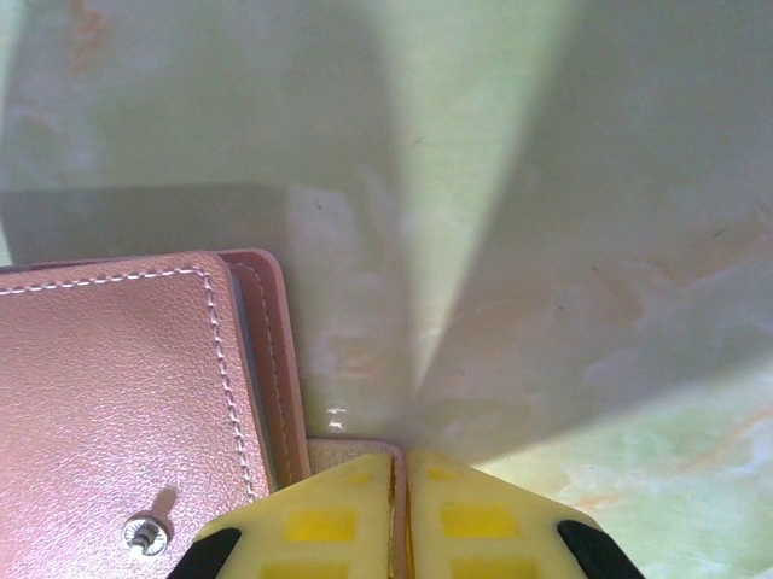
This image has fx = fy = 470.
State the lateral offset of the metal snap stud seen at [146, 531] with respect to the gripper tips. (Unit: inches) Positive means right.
-1.9
